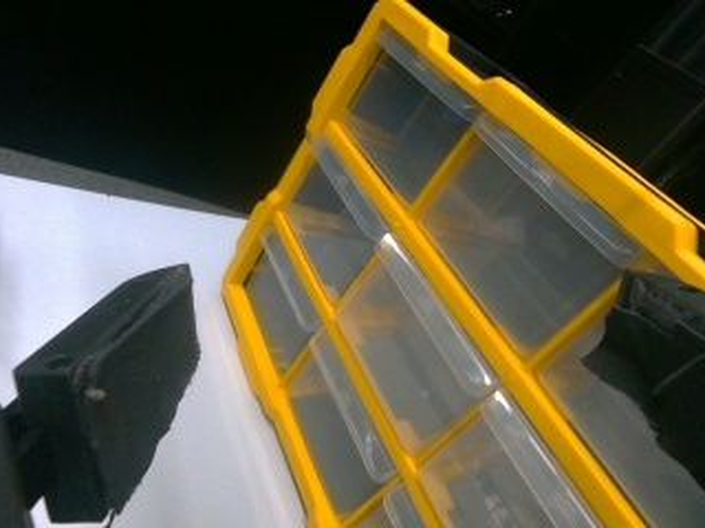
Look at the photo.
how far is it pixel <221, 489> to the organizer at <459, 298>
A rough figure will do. Roughly 22 centimetres.
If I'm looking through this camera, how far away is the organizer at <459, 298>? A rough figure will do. Roughly 27 centimetres.
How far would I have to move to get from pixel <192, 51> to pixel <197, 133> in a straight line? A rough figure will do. Roughly 19 centimetres.
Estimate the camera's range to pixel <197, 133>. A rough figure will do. Roughly 112 centimetres.
